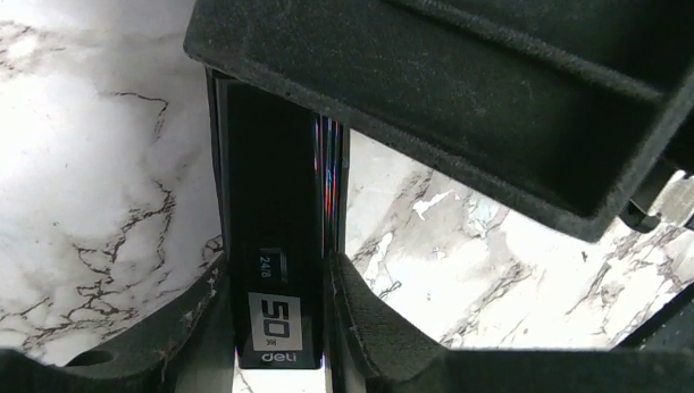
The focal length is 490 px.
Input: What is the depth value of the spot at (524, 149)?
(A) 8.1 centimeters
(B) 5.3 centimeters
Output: A
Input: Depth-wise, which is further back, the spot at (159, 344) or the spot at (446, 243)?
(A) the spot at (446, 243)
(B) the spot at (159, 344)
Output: A
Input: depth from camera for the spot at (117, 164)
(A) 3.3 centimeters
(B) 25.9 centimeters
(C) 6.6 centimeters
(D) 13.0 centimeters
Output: D
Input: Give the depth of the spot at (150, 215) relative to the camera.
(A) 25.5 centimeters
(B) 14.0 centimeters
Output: B
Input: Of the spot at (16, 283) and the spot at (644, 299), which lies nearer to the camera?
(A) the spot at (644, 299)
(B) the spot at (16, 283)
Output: B
